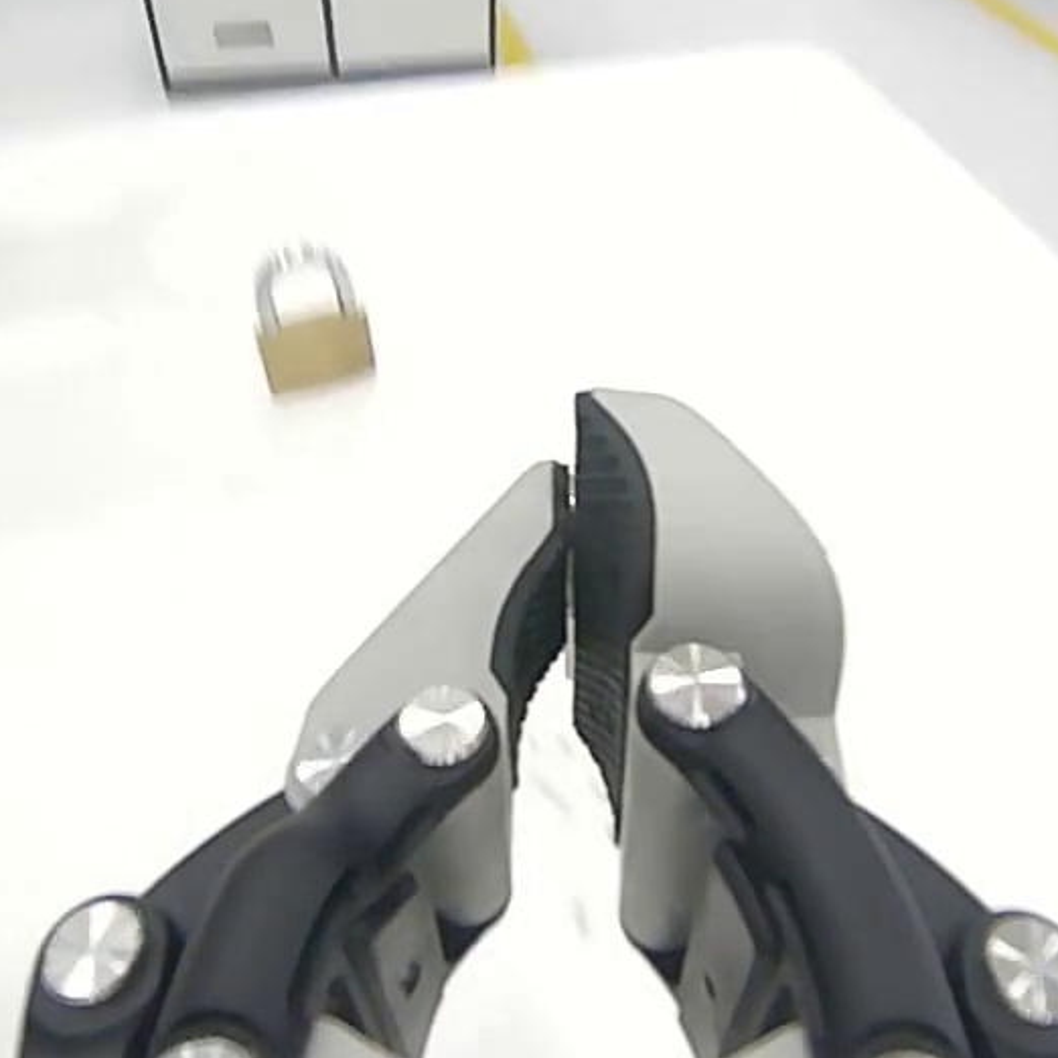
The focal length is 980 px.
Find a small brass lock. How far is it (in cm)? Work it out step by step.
Position in the image: (313, 325)
Endpoints: (256, 328), (361, 304)
Size in the image = √((361 − 256)² + (328 − 304)²) = 108 px
Physical size ≈ 4.3 cm
Distance = focal length × physical size ÷ size in the image = 980 × 4.3 ÷ 108 = 39.0 cm
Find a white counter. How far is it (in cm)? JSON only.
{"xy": [1038, 754], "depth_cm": 28.2}
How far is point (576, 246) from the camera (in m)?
0.48
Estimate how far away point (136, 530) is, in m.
0.35
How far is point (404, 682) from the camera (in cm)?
9.4
